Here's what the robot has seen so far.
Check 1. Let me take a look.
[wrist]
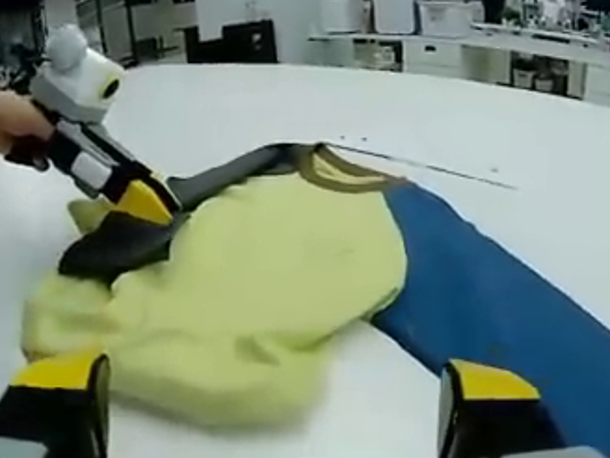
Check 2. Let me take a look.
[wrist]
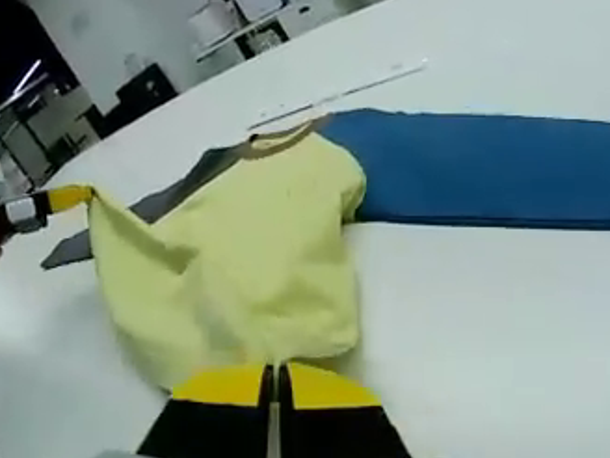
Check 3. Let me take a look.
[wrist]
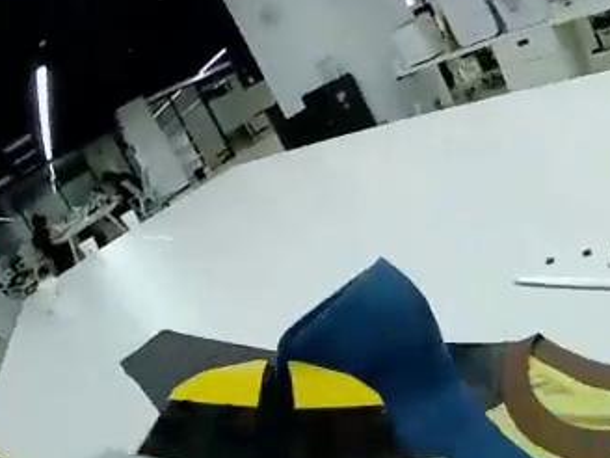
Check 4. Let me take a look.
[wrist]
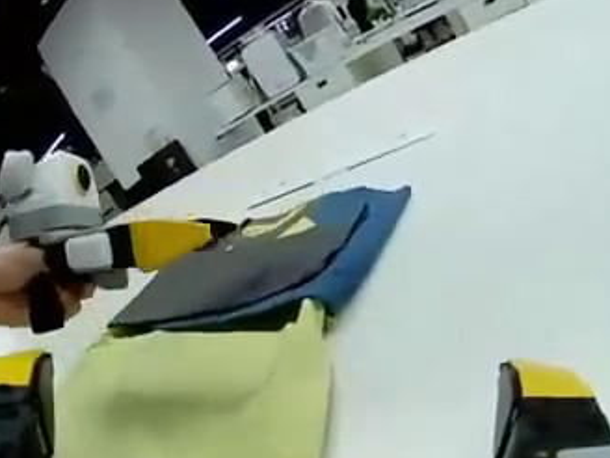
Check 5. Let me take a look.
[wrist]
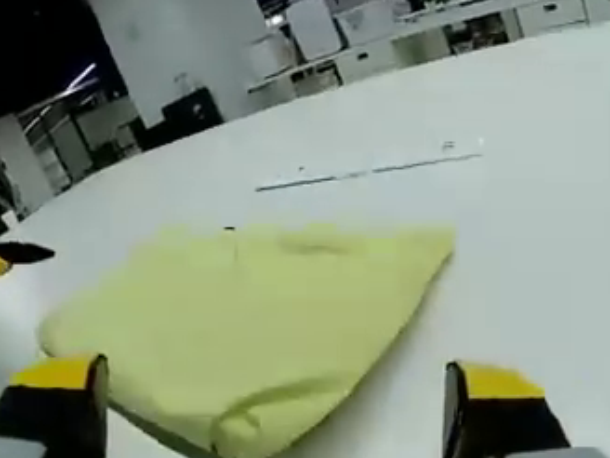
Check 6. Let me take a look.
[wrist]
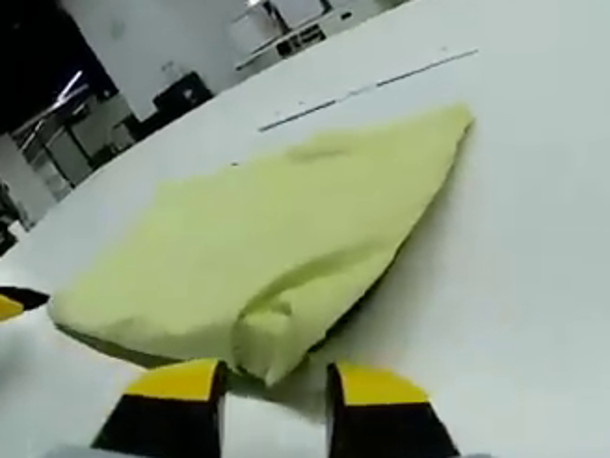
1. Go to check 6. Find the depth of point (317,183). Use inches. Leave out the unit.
10.0
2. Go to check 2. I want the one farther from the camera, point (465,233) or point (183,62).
point (183,62)
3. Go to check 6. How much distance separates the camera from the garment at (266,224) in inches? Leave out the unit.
9.7
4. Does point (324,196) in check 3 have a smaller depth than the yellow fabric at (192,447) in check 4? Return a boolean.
false
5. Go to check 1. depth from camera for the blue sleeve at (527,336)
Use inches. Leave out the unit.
8.9
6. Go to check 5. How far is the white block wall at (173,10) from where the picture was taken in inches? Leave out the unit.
96.8
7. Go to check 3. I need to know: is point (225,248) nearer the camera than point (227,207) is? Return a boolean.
true
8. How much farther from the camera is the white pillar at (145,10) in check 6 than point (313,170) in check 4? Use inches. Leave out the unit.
73.1
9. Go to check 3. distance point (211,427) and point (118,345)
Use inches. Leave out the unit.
21.2
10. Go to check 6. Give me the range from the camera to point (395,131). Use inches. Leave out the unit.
10.0
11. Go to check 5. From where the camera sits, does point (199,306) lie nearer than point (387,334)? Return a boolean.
false
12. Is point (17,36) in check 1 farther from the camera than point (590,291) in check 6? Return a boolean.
true
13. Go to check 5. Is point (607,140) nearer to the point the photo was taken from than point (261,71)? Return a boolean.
true
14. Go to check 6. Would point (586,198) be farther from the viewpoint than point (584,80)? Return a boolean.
false
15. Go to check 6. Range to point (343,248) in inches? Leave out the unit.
5.9
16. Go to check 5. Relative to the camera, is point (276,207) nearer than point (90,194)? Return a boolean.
true
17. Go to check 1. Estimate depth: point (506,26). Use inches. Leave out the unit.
161.1
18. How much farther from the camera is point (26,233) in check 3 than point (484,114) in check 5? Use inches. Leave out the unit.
175.1
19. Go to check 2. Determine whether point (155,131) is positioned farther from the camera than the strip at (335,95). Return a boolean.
true
